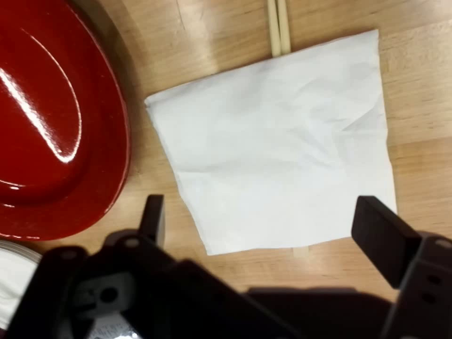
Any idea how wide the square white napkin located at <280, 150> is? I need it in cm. Around 16.8 centimeters across.
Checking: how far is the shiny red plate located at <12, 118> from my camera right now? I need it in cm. The camera is 31.5 centimeters from the shiny red plate located at <12, 118>.
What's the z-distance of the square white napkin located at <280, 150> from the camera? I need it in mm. The depth is 268 millimeters.
